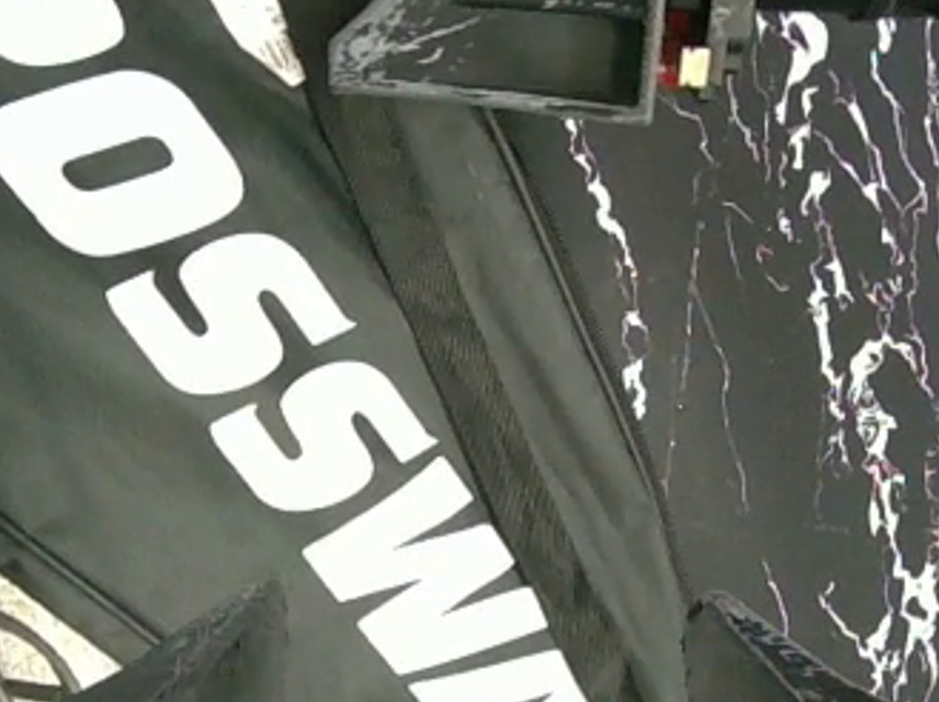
### is the gripper right of the bag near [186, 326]
yes

